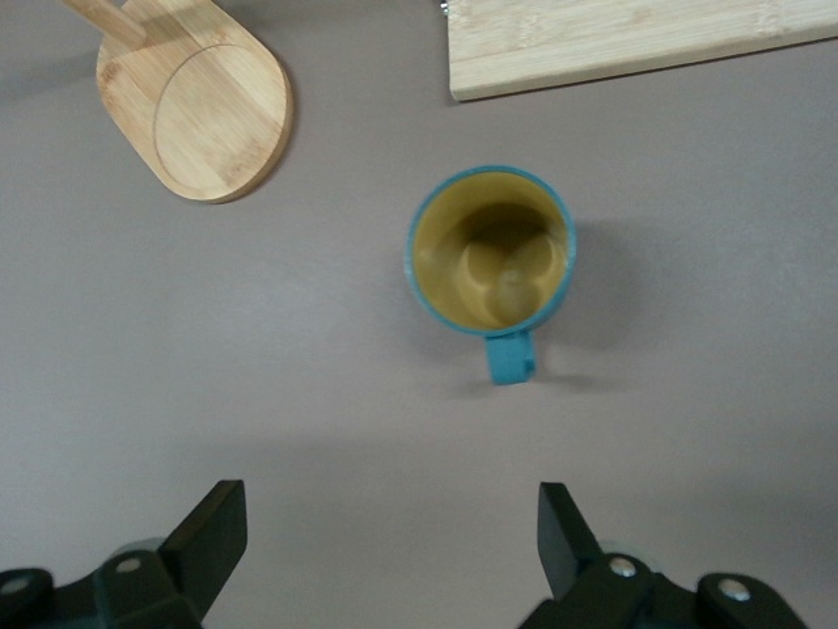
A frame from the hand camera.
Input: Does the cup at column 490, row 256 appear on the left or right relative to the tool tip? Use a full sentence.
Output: The side of the gripper that the cup at column 490, row 256 is on is the right.
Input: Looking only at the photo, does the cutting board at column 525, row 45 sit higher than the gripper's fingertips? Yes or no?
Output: Yes.
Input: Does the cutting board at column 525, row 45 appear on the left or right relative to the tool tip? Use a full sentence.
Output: The side of the gripper that the cutting board at column 525, row 45 is on is the right.
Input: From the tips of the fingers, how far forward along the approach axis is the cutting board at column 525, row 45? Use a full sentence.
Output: The approach-axis offset between the TCP and the cutting board at column 525, row 45 is 186 mm.
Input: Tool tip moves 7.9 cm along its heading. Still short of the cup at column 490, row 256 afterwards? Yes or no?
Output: yes
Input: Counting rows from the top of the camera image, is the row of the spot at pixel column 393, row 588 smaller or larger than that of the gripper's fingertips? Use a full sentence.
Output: The row number is larger for the spot at pixel column 393, row 588.
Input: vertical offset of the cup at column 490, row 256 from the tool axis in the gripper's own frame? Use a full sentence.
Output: The TCP, moving up or down in the tool frame to center on the cup at column 490, row 256, needs to go 89 mm up.
